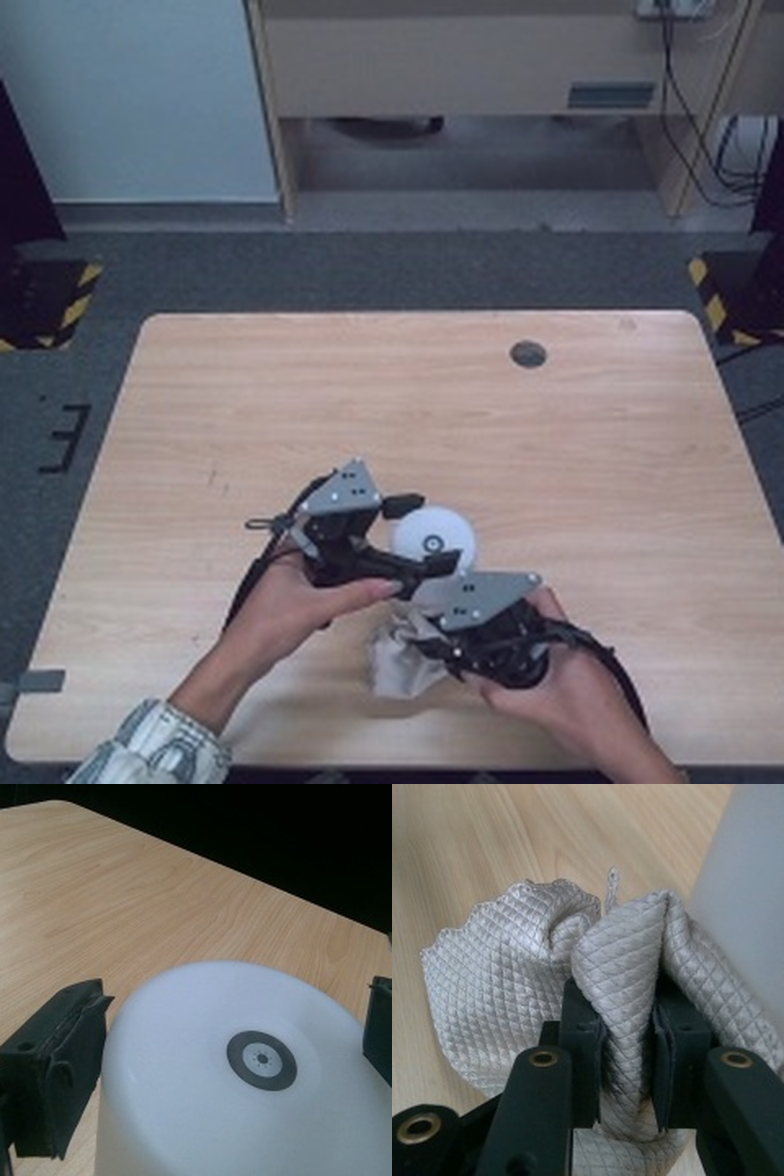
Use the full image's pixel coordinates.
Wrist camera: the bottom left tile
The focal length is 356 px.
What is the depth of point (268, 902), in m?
0.435
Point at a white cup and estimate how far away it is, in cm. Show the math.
Location: (250, 1070)
Edge pixels: (103, 1067), (371, 1067)
Apparent span = 371 - 103 = 268 px
Real span ≈ 6.7 cm
Depth = focal length × real span / apparent span = 356 × 6.7 / 268 = 8.9 cm
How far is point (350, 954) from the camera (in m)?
0.386
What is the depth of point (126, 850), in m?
0.458
